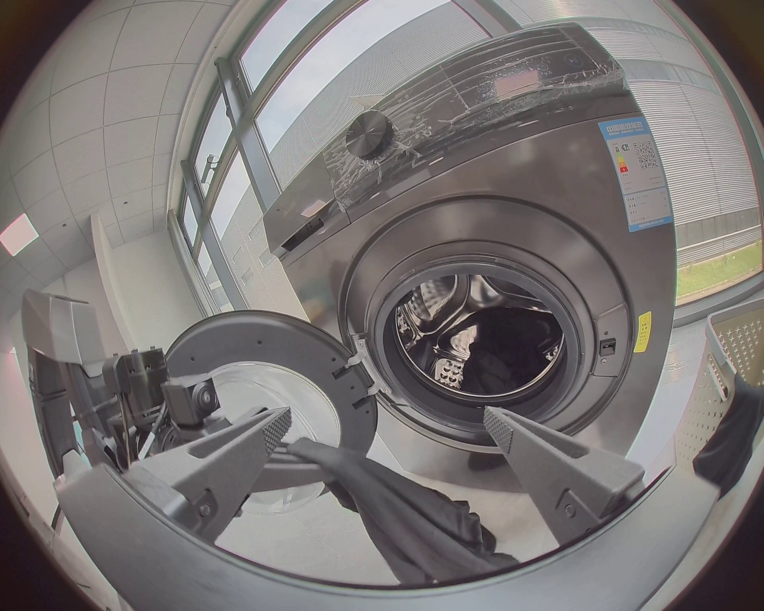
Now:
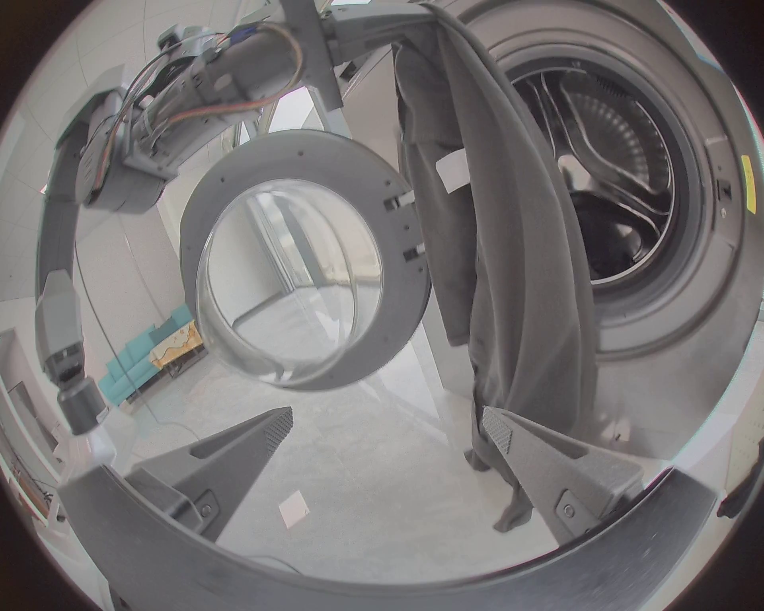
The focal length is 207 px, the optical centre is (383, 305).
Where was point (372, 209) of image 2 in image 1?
[324, 380]
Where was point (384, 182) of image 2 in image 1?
[331, 359]
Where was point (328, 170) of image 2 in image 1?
[285, 355]
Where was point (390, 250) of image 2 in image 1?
[342, 406]
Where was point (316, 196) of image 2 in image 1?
[279, 375]
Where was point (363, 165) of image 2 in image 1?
[312, 348]
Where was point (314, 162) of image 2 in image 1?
[272, 348]
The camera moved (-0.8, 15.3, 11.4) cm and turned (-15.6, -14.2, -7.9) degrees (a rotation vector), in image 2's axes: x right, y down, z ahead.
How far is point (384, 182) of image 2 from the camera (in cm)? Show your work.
Same point in image 1: (331, 359)
Lens distortion: too large to triangulate
Depth ~ 25.2 cm
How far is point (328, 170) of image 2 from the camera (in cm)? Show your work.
Same point in image 1: (285, 355)
Lens distortion: too large to triangulate
Depth ~ 24.1 cm
